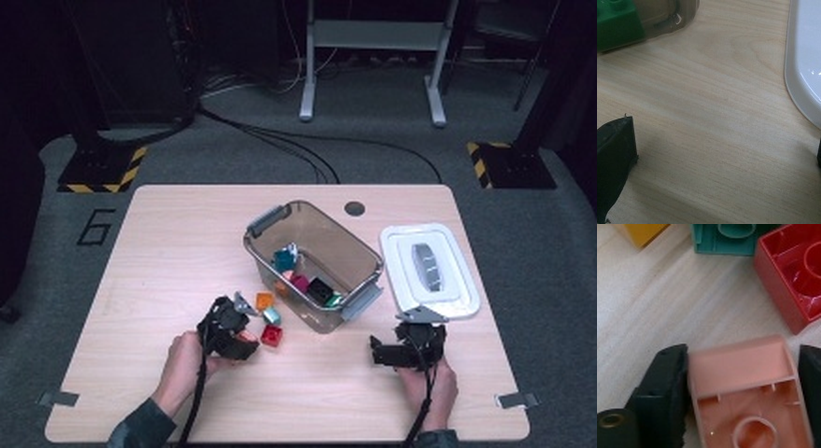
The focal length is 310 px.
Has the pale pink building block at pixel [755, 424] got more than 40 mm of space between it and the camera? Answer yes or no.
=> yes
What is the distance between the camera and the spot at [652, 441] in millimetres?
=> ~72 mm
Please give distance of the spot at [642, 330] from the pale pink building block at pixel [755, 424]. (Unit: millimetres)
=> ~57 mm
The spot at [642, 330] or the spot at [786, 366], farther from camera?
=> the spot at [642, 330]
Compare the spot at [779, 278] with the spot at [603, 299]: which one is closer to the camera?
=> the spot at [779, 278]
